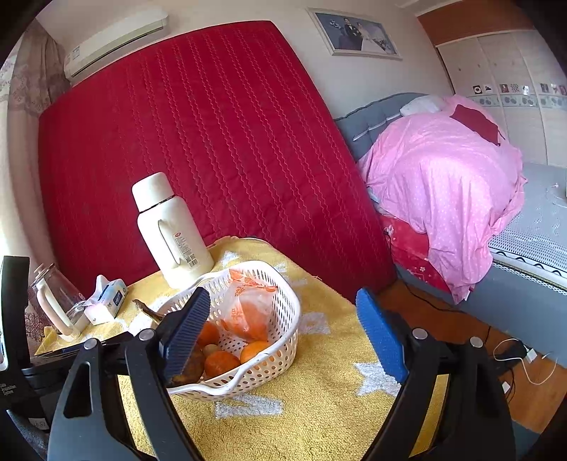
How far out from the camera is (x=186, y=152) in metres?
0.902

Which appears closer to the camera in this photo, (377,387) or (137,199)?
(377,387)

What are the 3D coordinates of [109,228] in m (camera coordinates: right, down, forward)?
(-0.818, -0.017, 0.806)

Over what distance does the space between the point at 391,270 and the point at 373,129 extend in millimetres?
979

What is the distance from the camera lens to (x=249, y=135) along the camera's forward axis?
0.972 metres

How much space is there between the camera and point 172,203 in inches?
15.91

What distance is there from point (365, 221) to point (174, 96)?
1203mm

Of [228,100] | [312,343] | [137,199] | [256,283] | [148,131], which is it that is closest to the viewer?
[312,343]

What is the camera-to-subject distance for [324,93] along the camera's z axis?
136.1 centimetres

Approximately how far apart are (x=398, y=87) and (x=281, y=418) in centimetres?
248.5

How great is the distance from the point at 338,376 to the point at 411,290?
1.125 meters

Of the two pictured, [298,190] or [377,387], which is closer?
[377,387]

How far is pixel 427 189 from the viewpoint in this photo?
78.1 cm

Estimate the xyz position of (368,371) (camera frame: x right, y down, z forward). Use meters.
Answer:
(0.079, 0.127, 0.157)

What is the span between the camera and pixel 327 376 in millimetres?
170

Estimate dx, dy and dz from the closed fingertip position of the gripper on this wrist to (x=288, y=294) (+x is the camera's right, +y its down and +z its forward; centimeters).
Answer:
(0.5, 1.9, 6.3)

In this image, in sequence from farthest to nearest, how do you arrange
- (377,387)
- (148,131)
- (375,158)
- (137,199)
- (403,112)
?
(403,112)
(375,158)
(148,131)
(137,199)
(377,387)

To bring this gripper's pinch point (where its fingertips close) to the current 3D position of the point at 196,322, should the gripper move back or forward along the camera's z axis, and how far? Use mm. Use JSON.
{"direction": "back", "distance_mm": 31}

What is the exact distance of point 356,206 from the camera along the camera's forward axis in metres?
1.084

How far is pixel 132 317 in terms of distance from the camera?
0.359m

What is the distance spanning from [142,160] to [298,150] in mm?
768

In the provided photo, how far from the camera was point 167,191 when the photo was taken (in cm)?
40.5

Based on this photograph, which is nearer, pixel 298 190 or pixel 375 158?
pixel 298 190

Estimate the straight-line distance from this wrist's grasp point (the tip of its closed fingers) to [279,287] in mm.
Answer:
97

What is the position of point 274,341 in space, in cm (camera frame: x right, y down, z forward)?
(-0.7, 12.3, 22.5)

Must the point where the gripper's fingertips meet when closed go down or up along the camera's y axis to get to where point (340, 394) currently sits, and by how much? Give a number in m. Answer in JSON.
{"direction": "down", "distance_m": 0.103}

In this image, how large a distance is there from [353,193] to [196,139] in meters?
0.832
